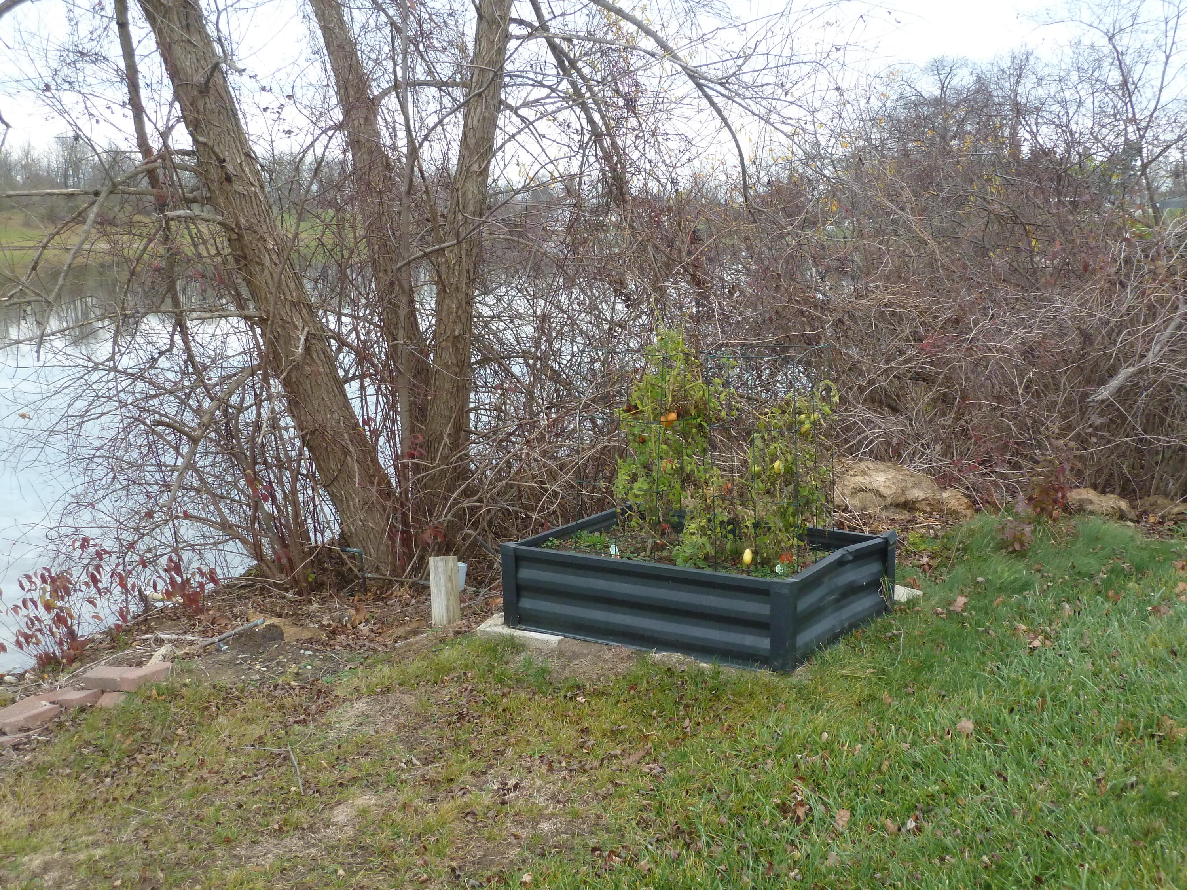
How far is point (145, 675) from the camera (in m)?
5.10
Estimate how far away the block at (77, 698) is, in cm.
506.9
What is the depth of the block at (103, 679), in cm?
511.5
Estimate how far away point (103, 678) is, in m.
5.09
